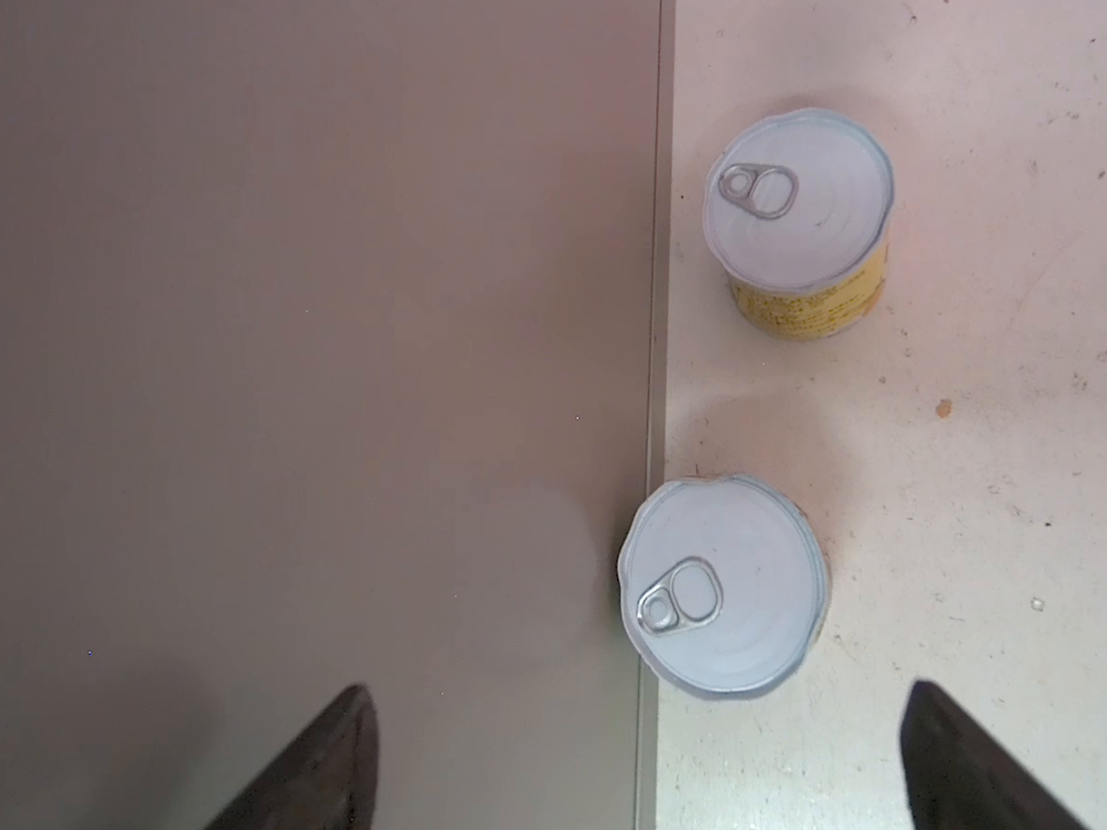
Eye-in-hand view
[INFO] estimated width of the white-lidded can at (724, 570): 0.074 metres
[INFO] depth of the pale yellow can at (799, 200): 0.251 metres
